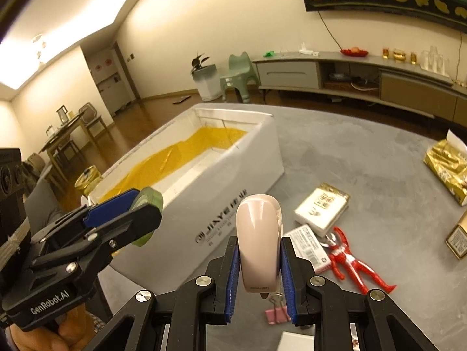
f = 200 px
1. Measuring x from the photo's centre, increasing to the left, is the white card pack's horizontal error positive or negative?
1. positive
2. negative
2
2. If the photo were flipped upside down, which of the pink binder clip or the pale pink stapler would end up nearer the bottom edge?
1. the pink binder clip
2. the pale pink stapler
2
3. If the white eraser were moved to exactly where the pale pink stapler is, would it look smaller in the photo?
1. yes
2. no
2
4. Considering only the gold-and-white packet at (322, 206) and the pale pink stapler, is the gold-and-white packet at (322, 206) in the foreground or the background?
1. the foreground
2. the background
2
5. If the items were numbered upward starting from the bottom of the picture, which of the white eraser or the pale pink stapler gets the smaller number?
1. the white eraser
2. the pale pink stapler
1
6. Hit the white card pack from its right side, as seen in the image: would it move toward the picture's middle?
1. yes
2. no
1
